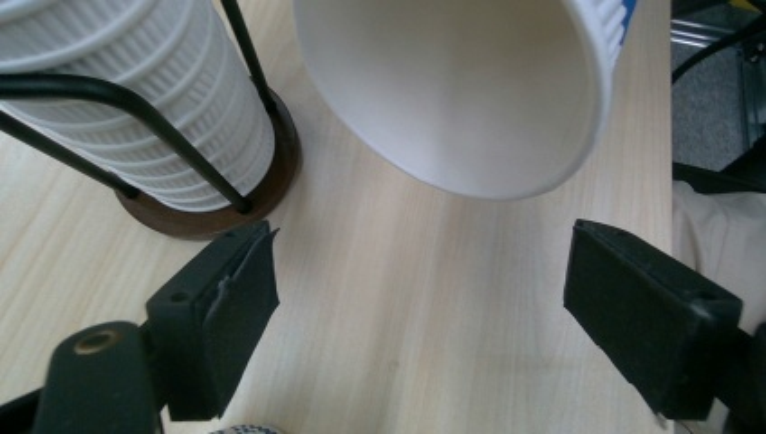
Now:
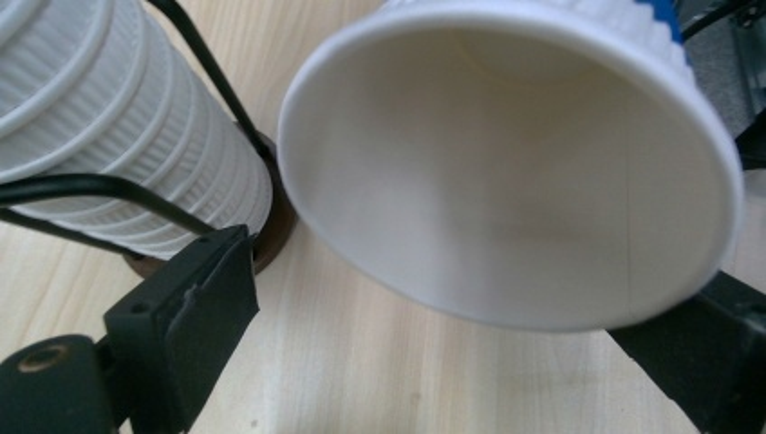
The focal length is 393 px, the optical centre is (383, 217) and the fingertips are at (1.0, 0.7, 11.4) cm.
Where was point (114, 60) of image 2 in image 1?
out of view
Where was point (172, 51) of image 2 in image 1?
out of view
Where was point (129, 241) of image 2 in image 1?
[123, 169]
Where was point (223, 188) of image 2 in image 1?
[227, 130]
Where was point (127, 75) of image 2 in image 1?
out of view
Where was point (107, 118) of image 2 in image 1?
[124, 23]
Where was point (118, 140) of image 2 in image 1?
[132, 50]
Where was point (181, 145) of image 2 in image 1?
[193, 72]
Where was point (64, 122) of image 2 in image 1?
[80, 17]
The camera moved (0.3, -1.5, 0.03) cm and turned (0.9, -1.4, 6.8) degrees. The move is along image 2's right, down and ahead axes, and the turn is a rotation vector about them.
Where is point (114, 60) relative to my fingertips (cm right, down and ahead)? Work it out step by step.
Same point in image 1: out of view, so can't triangulate
Estimated depth: about 10.6 cm
Right of the camera = (x - centre x) * depth / focal length = (114 - 383) * 10.6 / 393 = -7.3 cm
Down from the camera = (y - centre y) * depth / focal length = (60 - 217) * 10.6 / 393 = -4.2 cm
Offset = (right, down, depth) - fingertips = (-7.3, -4.2, 10.6) - (1.0, 0.7, 11.4) = (-8.3, -4.9, -0.8) cm
Between the fingers? no
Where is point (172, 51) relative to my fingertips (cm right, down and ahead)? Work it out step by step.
Same point in image 1: out of view, so can't triangulate
Estimated depth: about 13.4 cm
Right of the camera = (x - centre x) * depth / focal length = (172 - 383) * 13.4 / 393 = -7.2 cm
Down from the camera = (y - centre y) * depth / focal length = (51 - 217) * 13.4 / 393 = -5.7 cm
Offset = (right, down, depth) - fingertips = (-7.2, -5.7, 13.4) - (1.0, 0.7, 11.4) = (-8.2, -6.4, 2.0) cm
Between the fingers? no
